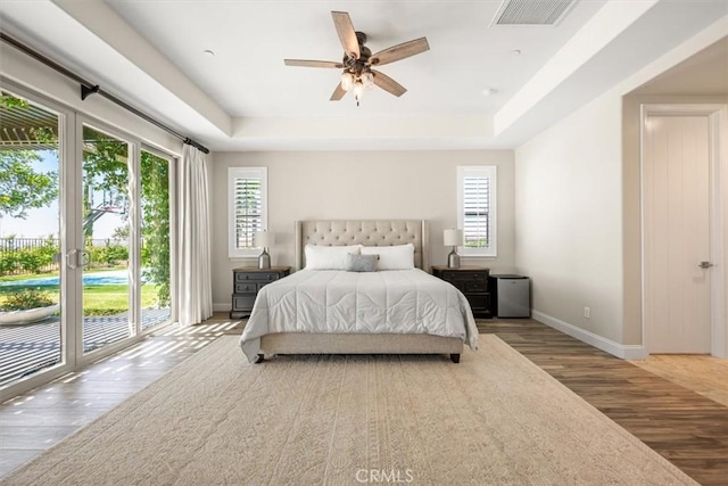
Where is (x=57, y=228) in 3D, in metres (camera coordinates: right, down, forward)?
(-2.65, -0.13, 2.98)

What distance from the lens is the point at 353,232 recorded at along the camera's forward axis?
557 centimetres

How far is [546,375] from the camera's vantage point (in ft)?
9.59

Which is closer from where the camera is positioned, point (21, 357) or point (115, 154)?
point (21, 357)

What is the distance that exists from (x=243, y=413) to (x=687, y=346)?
4248mm

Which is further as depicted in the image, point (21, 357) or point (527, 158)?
point (527, 158)

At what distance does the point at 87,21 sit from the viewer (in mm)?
2398

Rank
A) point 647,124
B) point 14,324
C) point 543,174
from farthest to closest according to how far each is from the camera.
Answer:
1. point 543,174
2. point 647,124
3. point 14,324

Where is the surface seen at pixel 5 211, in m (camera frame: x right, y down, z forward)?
(-2.67, -0.24, 2.56)

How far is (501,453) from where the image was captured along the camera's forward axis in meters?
1.83

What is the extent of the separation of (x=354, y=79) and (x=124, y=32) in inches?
74.3

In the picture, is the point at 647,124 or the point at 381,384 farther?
the point at 647,124

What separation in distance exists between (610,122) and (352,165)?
3500 mm

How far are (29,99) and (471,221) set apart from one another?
5.42 m

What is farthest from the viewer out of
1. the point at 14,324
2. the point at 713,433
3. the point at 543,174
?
the point at 543,174

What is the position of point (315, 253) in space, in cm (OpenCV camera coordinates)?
(-71, 15, 504)

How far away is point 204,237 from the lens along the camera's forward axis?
17.0 feet

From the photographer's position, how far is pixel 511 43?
10.4 ft

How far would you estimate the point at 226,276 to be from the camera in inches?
226

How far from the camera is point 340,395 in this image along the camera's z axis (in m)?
2.53

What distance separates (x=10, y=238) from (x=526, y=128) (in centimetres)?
551

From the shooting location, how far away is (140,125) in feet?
13.3

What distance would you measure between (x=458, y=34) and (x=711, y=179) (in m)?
2.95
